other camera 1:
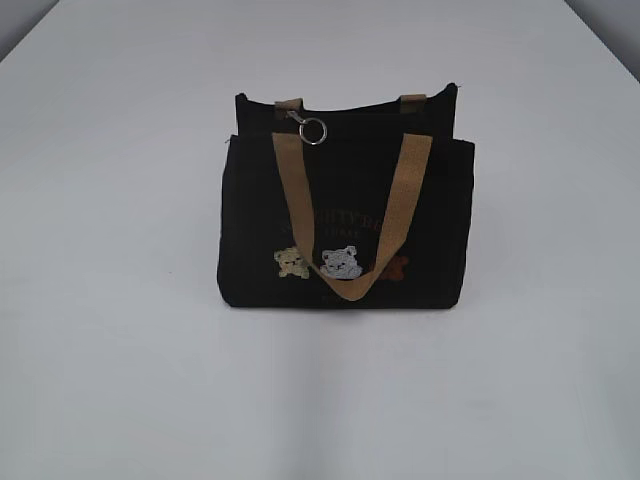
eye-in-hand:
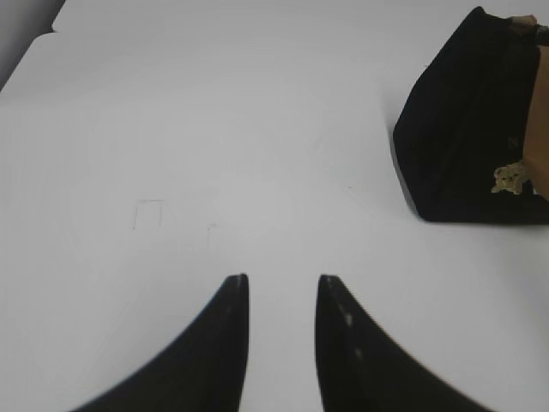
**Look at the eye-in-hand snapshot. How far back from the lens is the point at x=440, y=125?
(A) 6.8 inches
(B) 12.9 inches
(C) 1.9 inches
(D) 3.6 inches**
B

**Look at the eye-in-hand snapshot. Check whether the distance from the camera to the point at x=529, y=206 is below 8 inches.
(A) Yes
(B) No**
B

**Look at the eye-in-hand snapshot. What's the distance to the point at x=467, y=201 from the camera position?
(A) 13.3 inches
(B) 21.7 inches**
A

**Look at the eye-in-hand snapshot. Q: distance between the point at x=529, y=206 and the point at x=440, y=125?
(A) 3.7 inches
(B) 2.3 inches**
A

